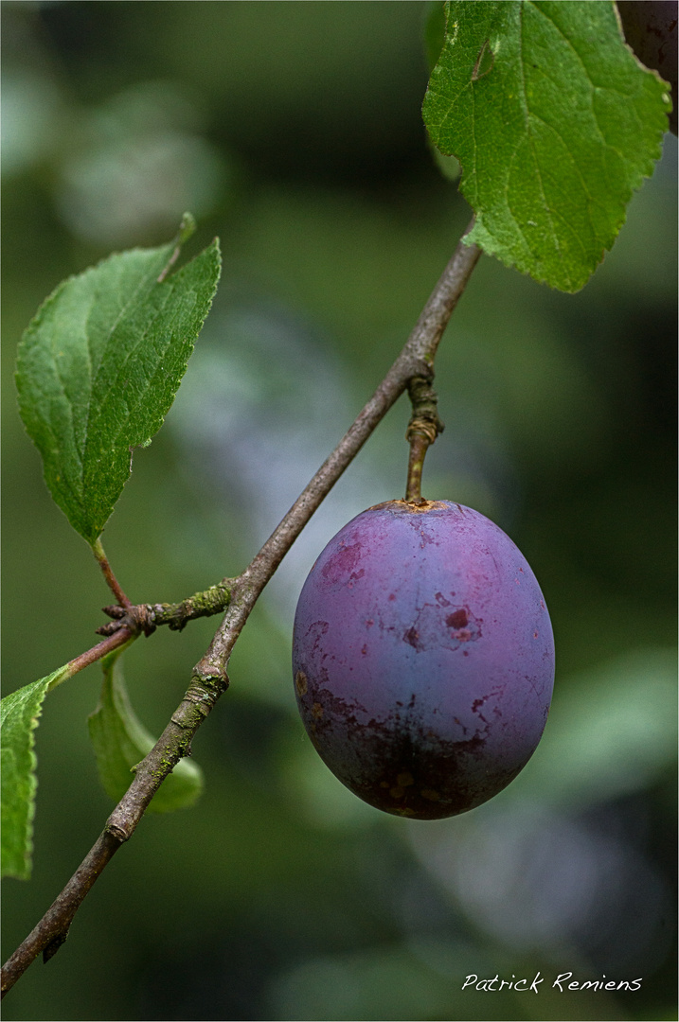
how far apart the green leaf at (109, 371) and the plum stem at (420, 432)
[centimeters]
4.4 cm.
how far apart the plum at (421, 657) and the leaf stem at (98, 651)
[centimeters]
4.4 cm.
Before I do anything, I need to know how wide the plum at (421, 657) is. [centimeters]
3.2 cm.
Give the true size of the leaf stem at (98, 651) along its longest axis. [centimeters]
1.3 cm.
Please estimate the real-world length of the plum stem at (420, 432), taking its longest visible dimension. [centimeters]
1.9 cm.
